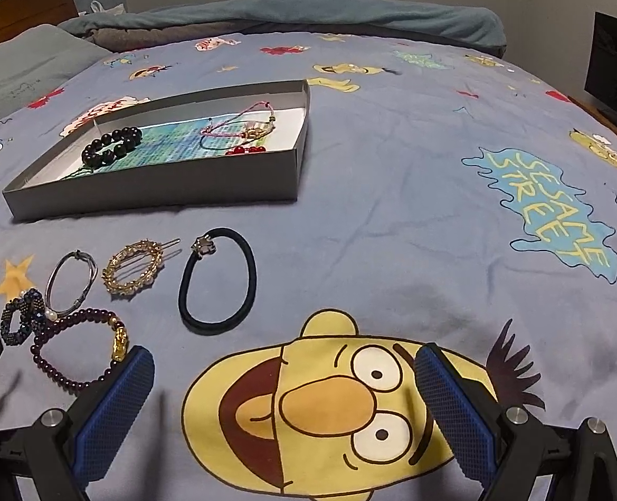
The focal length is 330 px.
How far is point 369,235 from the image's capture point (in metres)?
0.18

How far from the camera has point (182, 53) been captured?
764 millimetres

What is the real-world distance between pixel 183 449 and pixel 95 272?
12.2 cm

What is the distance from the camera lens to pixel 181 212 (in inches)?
8.12

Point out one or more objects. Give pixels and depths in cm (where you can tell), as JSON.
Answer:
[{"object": "rolled blanket", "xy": [285, 17], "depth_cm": 95.5}, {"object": "black bead bracelet", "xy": [111, 145]}, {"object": "gold ring clip", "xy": [133, 268]}, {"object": "silver bangle", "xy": [73, 281]}, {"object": "black hair tie", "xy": [218, 281]}, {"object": "grey tray", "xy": [158, 199], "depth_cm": 21.0}]

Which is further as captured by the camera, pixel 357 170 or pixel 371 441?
pixel 357 170

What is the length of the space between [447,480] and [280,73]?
1.922ft

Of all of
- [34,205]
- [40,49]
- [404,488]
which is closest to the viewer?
[404,488]

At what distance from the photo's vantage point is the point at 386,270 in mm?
157

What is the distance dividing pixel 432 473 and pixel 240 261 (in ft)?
0.45

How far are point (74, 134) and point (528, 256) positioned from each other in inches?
19.16

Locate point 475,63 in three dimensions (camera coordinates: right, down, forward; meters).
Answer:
(0.457, -0.500, 0.681)

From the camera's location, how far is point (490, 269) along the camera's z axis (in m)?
0.17

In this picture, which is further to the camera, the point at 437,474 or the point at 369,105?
the point at 369,105

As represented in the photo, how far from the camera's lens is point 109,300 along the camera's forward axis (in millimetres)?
154

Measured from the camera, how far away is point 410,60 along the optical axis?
612mm

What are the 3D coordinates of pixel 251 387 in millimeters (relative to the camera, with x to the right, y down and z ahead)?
(-23, 56, 123)

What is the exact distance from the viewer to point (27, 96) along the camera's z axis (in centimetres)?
56.1
